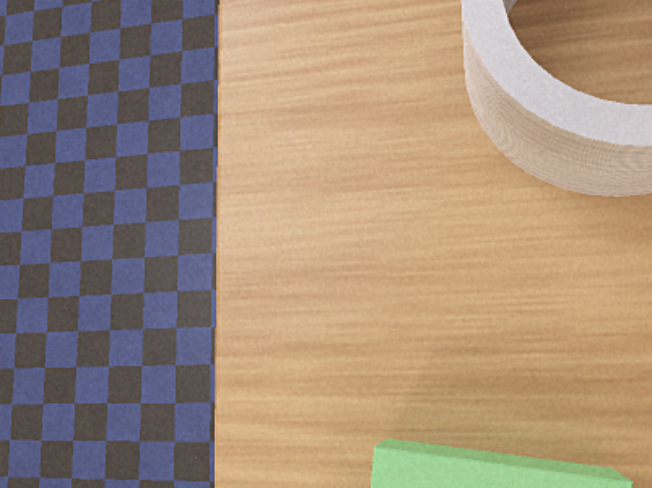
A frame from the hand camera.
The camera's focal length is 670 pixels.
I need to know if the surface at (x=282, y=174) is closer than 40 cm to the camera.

yes

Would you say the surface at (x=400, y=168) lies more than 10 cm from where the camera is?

yes

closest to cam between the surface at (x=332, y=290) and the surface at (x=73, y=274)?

the surface at (x=332, y=290)

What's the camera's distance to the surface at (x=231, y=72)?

25.5 cm

